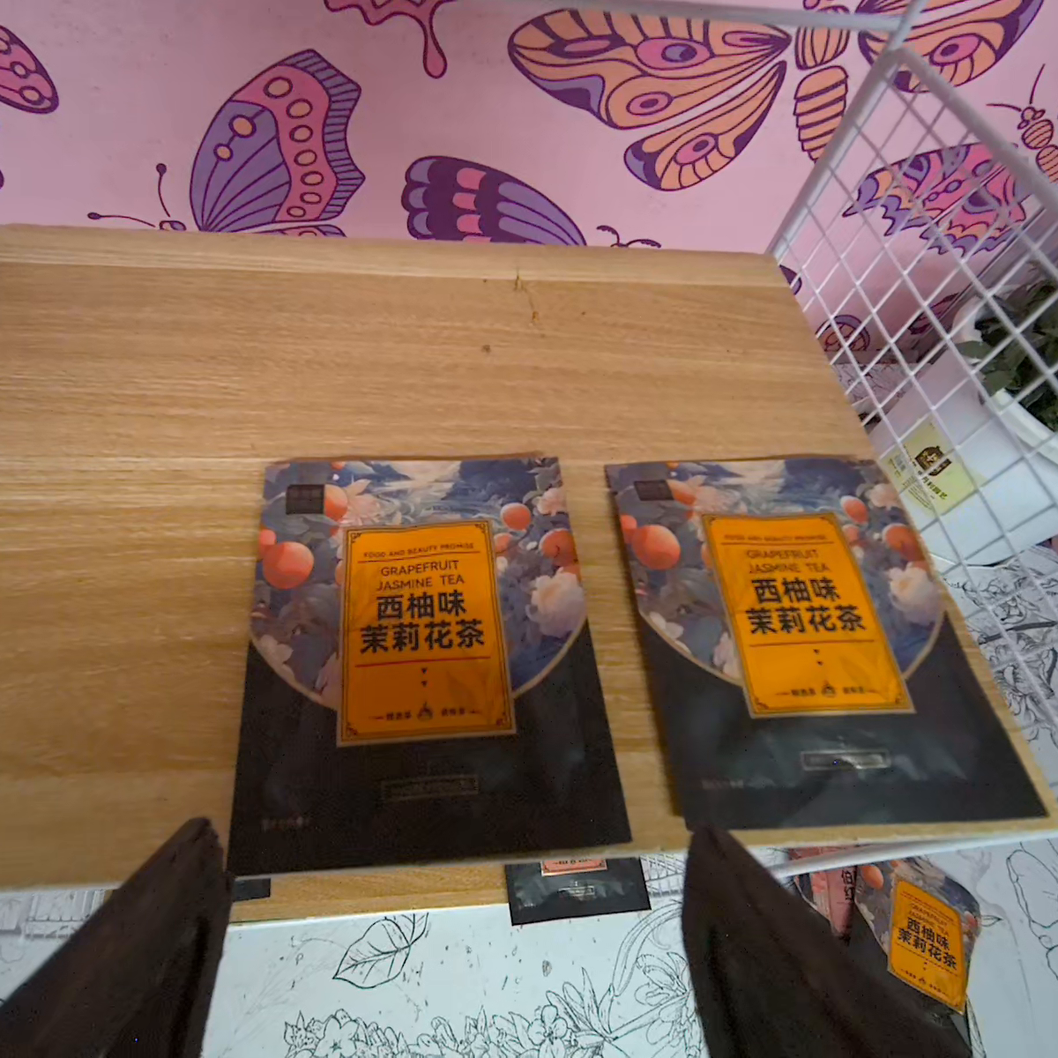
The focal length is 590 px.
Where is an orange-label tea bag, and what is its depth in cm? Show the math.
Pixel: (423, 651)
Opposite edges: (412, 526), (427, 739)
Apparent span = √((427 − 412)² + (739 − 526)²) = 214 px
Actual span ≈ 5.0 cm
Distance = focal length × actual span ÷ apparent span = 590 × 5.0 ÷ 214 = 13.8 cm
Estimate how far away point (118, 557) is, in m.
0.147
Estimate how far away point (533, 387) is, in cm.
18.8
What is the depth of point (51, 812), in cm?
11.8
